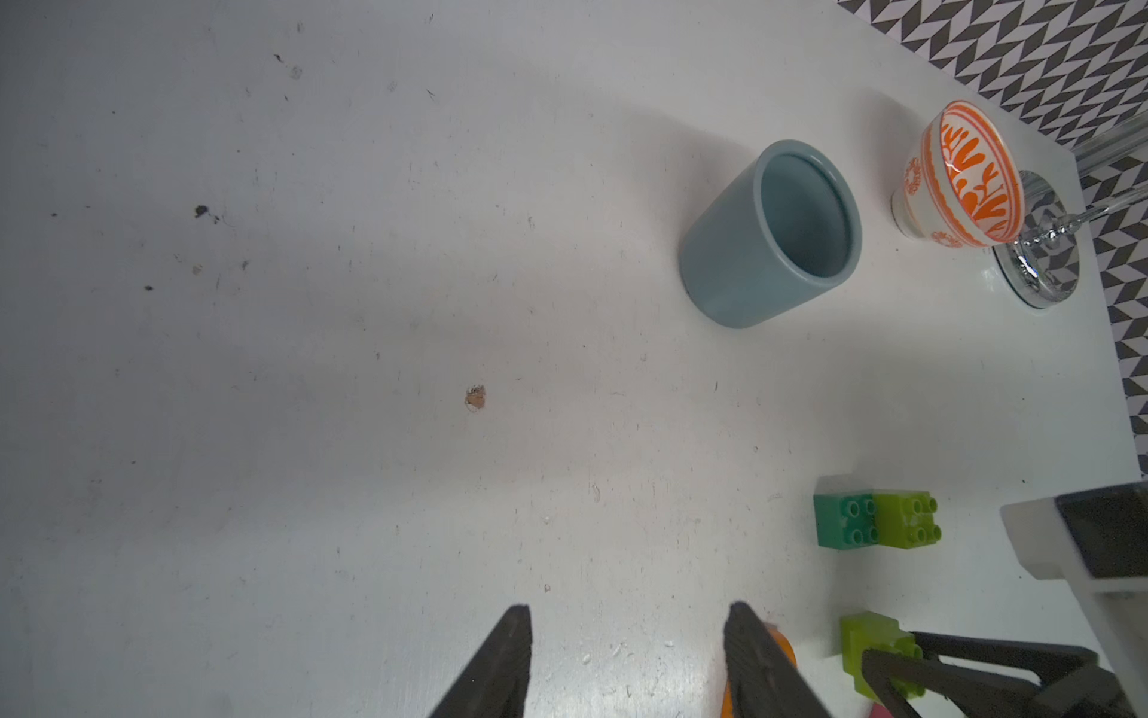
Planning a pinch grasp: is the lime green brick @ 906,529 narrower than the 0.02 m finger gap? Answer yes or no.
No

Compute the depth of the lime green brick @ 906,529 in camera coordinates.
Approx. 0.256 m

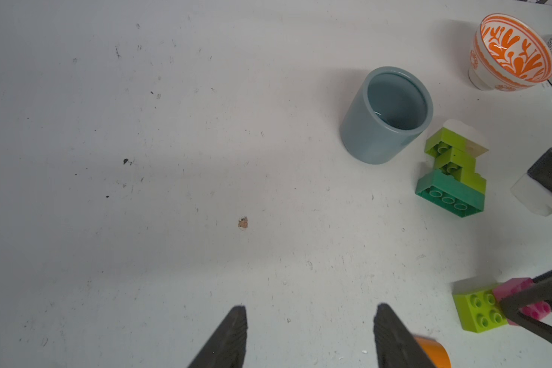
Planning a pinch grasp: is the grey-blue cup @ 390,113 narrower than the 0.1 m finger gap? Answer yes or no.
Yes

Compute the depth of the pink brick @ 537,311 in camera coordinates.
Approx. 0.220 m

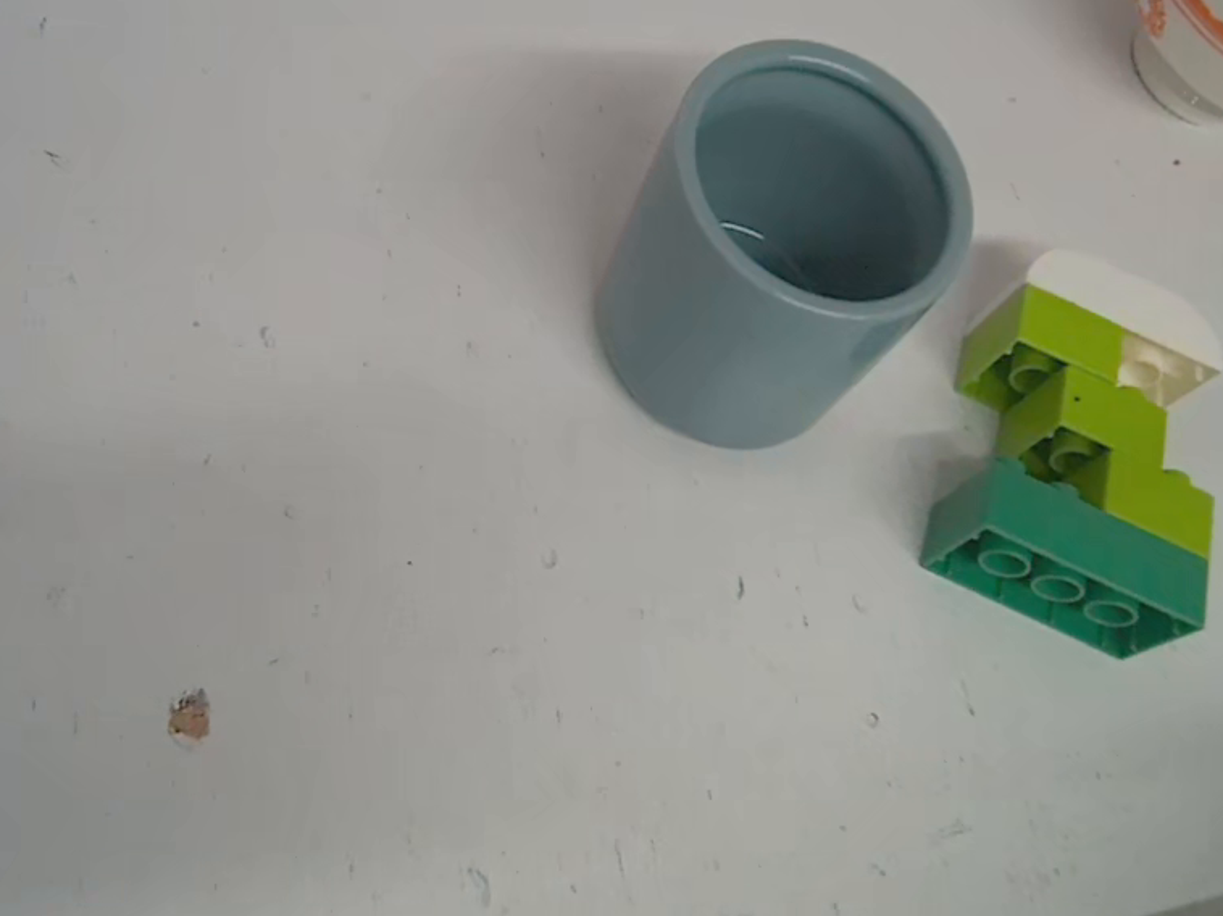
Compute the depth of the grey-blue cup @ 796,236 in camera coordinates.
Approx. 0.313 m

